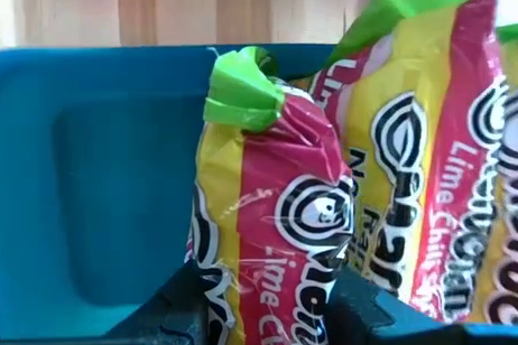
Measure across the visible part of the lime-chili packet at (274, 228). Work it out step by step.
Actual size ≈ 3.4 cm
Edge pixels: (191, 221), (353, 235)
Apparent size = √((353 − 191)² + (235 − 221)²) = 163 px
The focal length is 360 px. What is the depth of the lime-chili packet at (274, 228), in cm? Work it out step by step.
Depth = focal length × actual size ÷ apparent size = 360 × 3.4 ÷ 163 = 7.5 cm
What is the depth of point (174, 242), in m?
0.193
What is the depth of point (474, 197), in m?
0.093
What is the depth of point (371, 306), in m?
0.069
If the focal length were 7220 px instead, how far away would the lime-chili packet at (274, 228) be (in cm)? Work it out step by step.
Depth = focal length × actual size ÷ apparent size = 7220 × 3.4 ÷ 163 = 150.6 cm
